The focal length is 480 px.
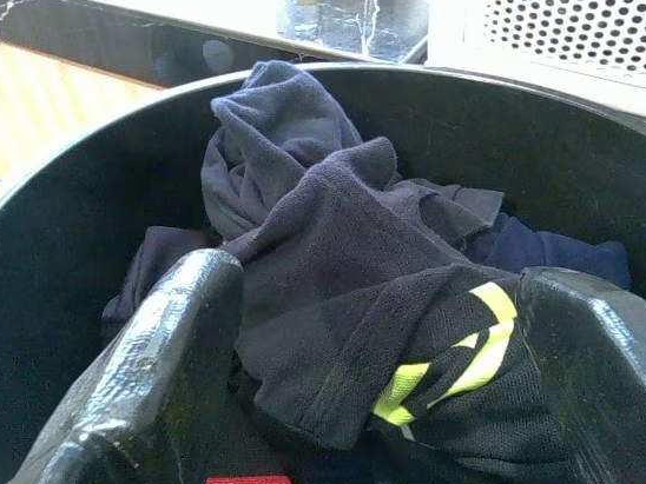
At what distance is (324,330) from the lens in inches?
6.41

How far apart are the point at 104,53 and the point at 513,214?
0.616m

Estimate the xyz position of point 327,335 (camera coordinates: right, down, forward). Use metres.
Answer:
(0.002, 0.032, 0.162)

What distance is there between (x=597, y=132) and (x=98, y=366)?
0.761ft

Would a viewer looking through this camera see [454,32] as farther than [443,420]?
Yes

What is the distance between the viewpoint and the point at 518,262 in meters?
0.225

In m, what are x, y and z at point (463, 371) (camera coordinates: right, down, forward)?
(0.042, 0.039, 0.141)

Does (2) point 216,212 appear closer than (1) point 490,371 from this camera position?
No

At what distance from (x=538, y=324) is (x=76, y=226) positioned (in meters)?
0.196

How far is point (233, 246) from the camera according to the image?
0.179 meters

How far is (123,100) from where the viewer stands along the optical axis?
703 millimetres

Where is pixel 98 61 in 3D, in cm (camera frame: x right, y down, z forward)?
(-31.8, -25.6, 67.4)

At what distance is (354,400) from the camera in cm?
15.4

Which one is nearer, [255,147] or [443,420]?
[443,420]

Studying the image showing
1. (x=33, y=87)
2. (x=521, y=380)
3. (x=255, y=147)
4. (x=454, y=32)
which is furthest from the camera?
(x=33, y=87)

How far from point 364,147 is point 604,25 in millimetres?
175

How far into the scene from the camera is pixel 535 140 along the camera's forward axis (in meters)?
0.242

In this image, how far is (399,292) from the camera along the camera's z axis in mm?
152

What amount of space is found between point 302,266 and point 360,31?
414 millimetres

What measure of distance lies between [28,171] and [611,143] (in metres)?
0.256

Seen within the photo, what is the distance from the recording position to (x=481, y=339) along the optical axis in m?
0.142

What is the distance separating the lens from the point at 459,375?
0.142 metres

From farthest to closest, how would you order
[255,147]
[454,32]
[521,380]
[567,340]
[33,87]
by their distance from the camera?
[33,87], [454,32], [255,147], [521,380], [567,340]
